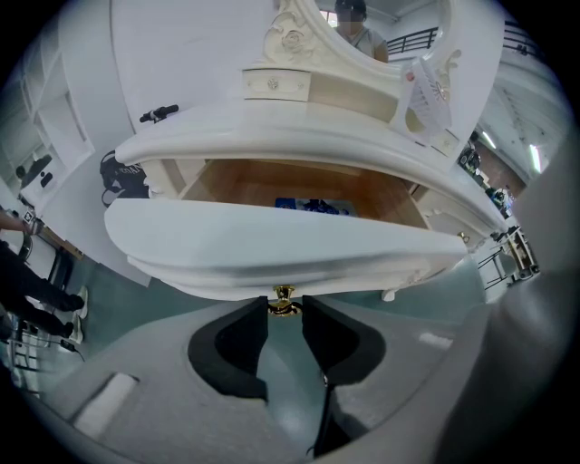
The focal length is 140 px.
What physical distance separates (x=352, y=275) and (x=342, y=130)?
0.142m

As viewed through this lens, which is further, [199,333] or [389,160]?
[389,160]

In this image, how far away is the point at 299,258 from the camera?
93mm

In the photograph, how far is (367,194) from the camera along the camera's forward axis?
9.83 inches

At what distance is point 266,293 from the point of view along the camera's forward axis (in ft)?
0.376

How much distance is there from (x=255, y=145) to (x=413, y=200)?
0.225m

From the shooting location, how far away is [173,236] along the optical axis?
9.0 cm

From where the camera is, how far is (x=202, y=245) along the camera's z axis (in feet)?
0.297

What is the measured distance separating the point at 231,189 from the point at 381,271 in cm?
25.2

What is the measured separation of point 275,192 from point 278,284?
0.574 feet

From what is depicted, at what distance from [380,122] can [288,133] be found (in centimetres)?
27.0

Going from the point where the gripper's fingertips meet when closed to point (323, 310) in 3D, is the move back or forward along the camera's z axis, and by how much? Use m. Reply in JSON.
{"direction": "back", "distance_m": 0.036}

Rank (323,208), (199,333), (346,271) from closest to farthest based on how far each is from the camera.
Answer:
(199,333) < (346,271) < (323,208)

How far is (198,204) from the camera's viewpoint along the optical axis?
0.098m

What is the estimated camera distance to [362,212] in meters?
0.237

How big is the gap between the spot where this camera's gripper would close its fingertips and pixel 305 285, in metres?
0.009

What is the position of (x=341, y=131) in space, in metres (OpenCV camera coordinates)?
(0.053, -0.099, 0.114)

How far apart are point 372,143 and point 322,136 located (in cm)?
5.7

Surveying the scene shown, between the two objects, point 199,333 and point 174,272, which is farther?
point 174,272

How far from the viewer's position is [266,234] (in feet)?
0.311

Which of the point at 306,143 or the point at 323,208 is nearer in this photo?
the point at 306,143

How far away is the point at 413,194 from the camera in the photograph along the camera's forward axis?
0.569ft

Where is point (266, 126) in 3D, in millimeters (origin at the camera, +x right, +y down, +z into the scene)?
(-21, -101, 112)

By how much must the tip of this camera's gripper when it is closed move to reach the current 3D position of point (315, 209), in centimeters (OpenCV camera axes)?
(3.8, -8.9, 11.8)

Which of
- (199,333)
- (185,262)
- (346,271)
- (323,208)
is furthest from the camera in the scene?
(323,208)

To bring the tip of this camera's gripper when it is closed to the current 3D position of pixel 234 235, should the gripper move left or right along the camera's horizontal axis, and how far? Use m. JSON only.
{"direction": "left", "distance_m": 0.047}

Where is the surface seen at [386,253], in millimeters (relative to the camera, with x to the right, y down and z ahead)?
(81, 19, 99)
